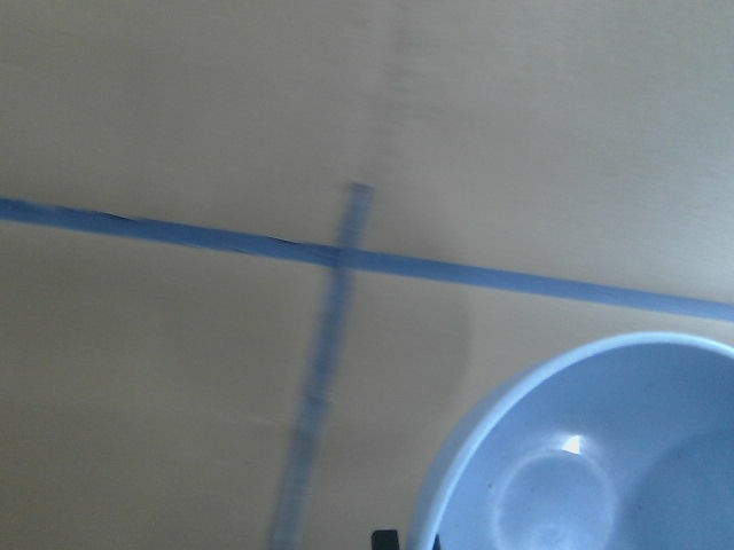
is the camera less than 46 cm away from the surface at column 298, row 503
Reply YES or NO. YES
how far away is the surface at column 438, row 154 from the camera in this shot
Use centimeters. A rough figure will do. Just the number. 27
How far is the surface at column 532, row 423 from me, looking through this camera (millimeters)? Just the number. 210
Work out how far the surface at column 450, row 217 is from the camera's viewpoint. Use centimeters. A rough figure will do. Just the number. 27
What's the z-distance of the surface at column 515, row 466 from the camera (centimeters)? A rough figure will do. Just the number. 21
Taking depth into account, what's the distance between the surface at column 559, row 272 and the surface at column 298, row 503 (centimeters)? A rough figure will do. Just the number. 17
